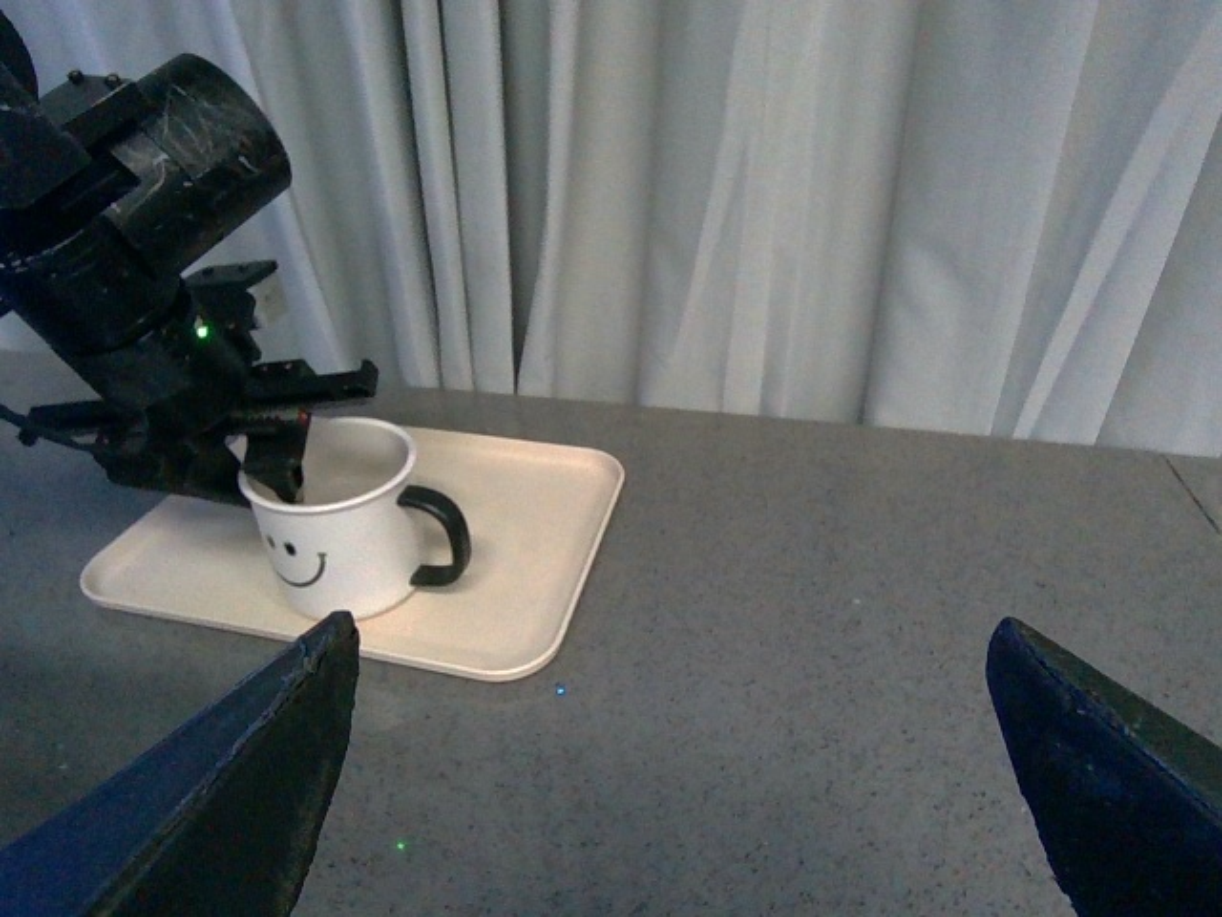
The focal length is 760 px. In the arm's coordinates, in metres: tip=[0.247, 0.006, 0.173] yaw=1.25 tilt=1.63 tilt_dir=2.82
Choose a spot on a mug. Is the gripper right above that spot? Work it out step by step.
Mug: at (340, 549)
Where the gripper would land: below the picture
Gap right in the picture ≈ -0.154 m
Gap up in the picture ≈ 0.262 m
Picture right, in the arm's axes = (cos(yaw), sin(yaw)) = (cos(1.25), sin(1.25)) = (0.315, 0.949)
Picture up, in the arm's axes = (-sin(yaw), cos(yaw)) = (-0.949, 0.315)
Move = gap right × picture right + gap up × picture up = -0.154 × (0.315, 0.949) + 0.262 × (-0.949, 0.315) = (-0.297, -0.064) m
New position = tip + move = (0.247, 0.006) + (-0.297, -0.064) = (-0.050, -0.058) m
Length of the move = √((-0.297)² + (-0.064)²) = 0.304 m
Lined up (within 0.02 m)? 0.304 ≥ 0.02, so no
